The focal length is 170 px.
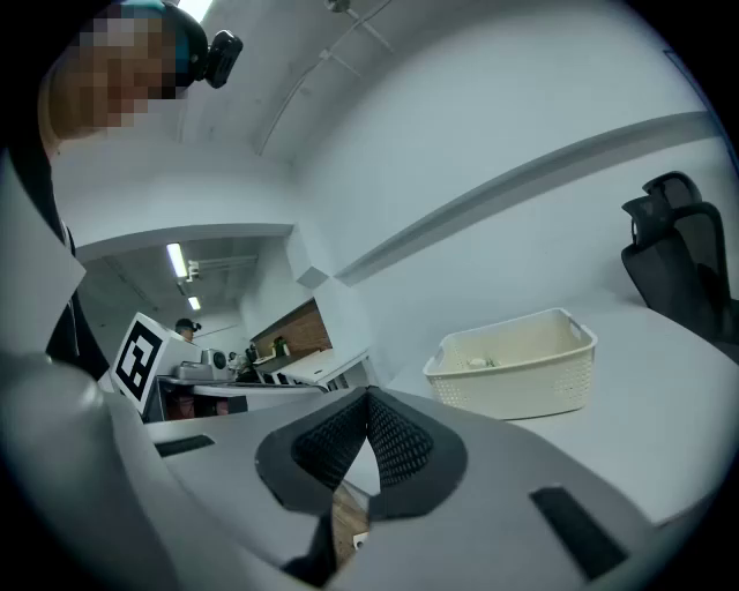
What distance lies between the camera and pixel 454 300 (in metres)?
1.17

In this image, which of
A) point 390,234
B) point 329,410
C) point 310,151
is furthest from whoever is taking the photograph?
point 310,151

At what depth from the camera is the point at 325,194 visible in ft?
5.10

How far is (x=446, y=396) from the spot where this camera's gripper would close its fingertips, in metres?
0.34

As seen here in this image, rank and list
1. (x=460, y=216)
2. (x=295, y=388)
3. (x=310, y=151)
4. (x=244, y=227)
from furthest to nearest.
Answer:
(x=310, y=151)
(x=244, y=227)
(x=460, y=216)
(x=295, y=388)

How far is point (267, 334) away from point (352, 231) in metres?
3.73

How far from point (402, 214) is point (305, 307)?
196.4 cm

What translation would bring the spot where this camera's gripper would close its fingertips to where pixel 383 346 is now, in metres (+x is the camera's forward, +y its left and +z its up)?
(1.548, -0.149, -0.411)

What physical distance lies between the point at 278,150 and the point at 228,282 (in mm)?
4034

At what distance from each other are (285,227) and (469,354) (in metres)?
1.90

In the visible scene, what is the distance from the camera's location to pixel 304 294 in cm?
226.7

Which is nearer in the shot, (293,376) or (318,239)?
(293,376)

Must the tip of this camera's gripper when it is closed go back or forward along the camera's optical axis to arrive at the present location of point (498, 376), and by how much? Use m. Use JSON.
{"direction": "forward", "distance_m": 0.158}

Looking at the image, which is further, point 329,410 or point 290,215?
point 290,215

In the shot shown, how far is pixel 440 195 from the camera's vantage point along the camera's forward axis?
94.5 centimetres

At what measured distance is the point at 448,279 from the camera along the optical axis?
116.6 cm

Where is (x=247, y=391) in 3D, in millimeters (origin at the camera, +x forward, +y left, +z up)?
(105, 90, -69)

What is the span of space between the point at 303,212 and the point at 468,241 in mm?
1610

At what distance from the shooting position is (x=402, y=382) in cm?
65.1

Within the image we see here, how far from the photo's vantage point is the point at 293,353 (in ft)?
9.32

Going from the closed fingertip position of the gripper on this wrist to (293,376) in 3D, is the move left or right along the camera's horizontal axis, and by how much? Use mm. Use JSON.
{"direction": "left", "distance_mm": 622}

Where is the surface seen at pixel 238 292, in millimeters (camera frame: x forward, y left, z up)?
(4902, 4248, 212)

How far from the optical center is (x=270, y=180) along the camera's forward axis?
1549mm

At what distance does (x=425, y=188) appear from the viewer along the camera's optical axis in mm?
989

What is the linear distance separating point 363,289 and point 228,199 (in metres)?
1.55

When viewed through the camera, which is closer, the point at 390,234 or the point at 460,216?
the point at 460,216

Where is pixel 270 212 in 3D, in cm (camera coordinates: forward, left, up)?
(149.0, 97.3, 85.2)
